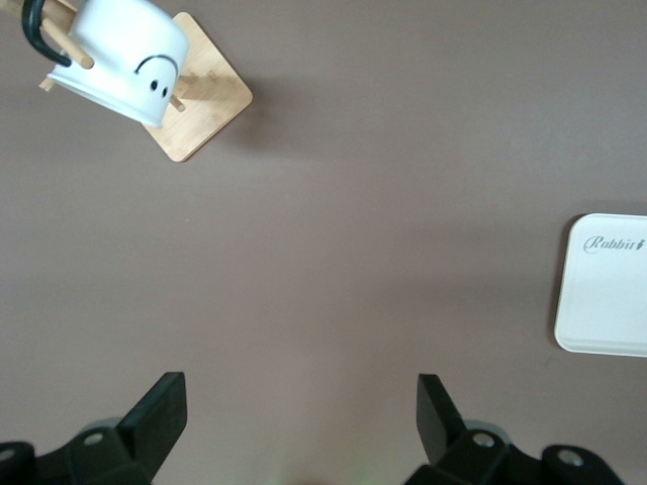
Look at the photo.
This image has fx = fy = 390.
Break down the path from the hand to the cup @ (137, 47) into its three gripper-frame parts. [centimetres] left by 14.3cm, up by 20.9cm, forward by 16.8cm
